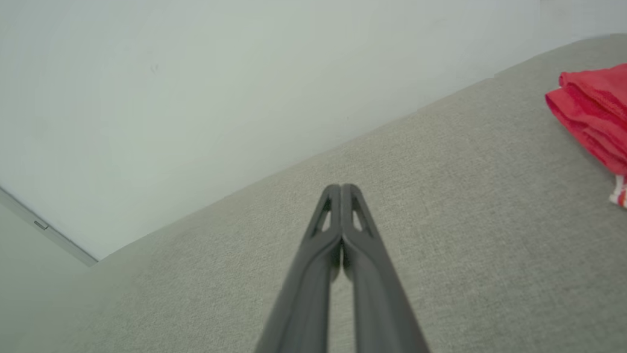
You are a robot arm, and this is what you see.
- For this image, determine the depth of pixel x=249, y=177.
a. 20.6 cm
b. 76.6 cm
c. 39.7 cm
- b
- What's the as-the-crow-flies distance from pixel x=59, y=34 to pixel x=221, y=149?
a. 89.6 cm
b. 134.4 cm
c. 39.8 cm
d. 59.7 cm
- c
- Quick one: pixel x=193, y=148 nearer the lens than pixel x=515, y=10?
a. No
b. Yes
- a
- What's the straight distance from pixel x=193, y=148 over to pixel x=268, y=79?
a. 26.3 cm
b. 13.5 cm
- a
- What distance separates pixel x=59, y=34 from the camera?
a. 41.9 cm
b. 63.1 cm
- b
